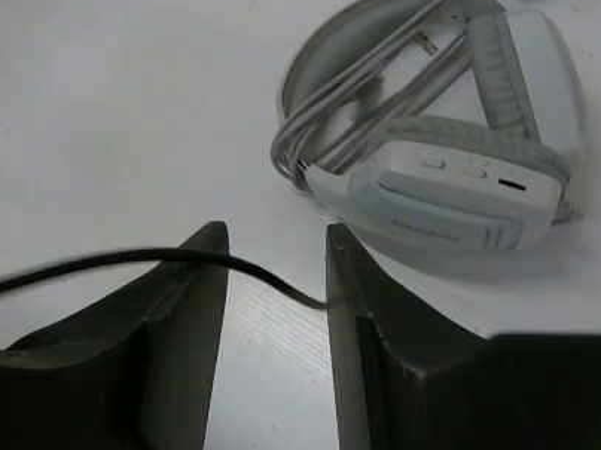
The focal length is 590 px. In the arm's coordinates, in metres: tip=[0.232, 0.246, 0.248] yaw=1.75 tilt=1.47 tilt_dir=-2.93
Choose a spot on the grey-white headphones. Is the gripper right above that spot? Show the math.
Grey-white headphones: pixel (463, 180)
Where the gripper would land: (418, 410)
Offset right in the image ≈ 0.048 m
Offset up in the image ≈ 0.090 m
Image right, in the arm's axes = (cos(yaw), sin(yaw)) = (cos(1.75), sin(1.75)) = (-0.178, 0.984)
Image up, in the arm's axes = (-sin(yaw), cos(yaw)) = (-0.984, -0.178)
Move = offset right · image right + offset up · image up = 0.048 · (-0.178, 0.984) + 0.090 · (-0.984, -0.178) = (-0.097, 0.031) m
Goal = tip + move = (0.232, 0.246) + (-0.097, 0.031) = (0.135, 0.277) m
Distance to move = √((-0.097)² + 0.031²) = 0.102 m
Lined up (within 0.02 m)? 0.102 ≥ 0.02, so no
